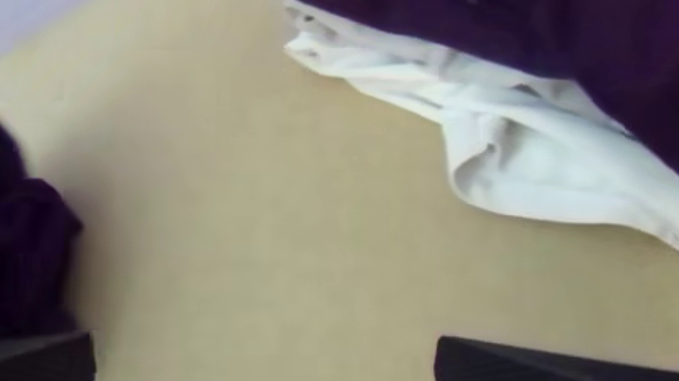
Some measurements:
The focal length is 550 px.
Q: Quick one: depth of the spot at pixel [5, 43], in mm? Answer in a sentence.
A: The spot at pixel [5, 43] lies at roughly 636 millimeters from the camera.
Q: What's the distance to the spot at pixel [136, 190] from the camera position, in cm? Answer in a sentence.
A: The spot at pixel [136, 190] appears at a camera distance of 38.7 centimeters.
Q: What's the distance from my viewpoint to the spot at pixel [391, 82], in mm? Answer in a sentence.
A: The estimated depth of the spot at pixel [391, 82] from the camera is 336 millimeters.
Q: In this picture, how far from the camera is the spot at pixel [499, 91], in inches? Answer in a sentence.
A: The camera sees the spot at pixel [499, 91] at a depth of 11.0 inches.
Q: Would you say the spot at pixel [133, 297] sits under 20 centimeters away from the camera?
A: Nope.
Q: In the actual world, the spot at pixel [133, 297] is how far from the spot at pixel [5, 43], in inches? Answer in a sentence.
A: A string stretched from the spot at pixel [133, 297] to the spot at pixel [5, 43] would measure 19.9 inches.
